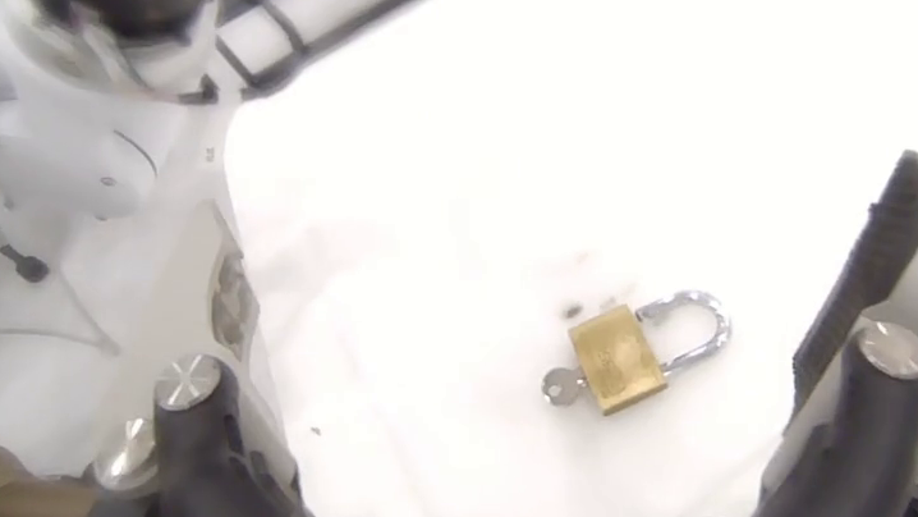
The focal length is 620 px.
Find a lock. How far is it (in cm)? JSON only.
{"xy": [620, 369], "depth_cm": 29.5}
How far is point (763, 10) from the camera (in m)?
0.430
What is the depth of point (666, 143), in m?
0.382
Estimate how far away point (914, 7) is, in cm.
39.3
